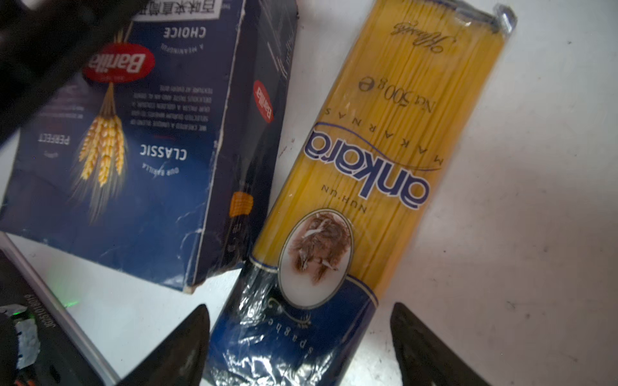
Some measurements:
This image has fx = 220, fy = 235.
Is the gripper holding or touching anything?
Doesn't appear to be holding anything
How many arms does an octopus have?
Eight
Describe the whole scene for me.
Two pasta packages, a dark blue Barilla box and a clear-and-blue Ankara spaghetti pack, lie on a pale surface, with their printing upside down to the camera. Blurry dark shapes, likely gripper parts, show at the bottom edge, and another dark blurred shape crosses the top left. Part of a black object is visible in the lower left corner.
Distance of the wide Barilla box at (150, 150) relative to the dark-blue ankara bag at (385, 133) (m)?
0.128 m
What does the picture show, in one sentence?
A close view of a blue Barilla box and a long pack of Ankara spaghetti lying on a light-coloured surface.
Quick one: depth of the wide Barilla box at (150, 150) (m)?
0.108 m
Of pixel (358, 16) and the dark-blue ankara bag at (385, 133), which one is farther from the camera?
Pixel (358, 16)
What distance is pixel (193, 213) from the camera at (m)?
0.099 m
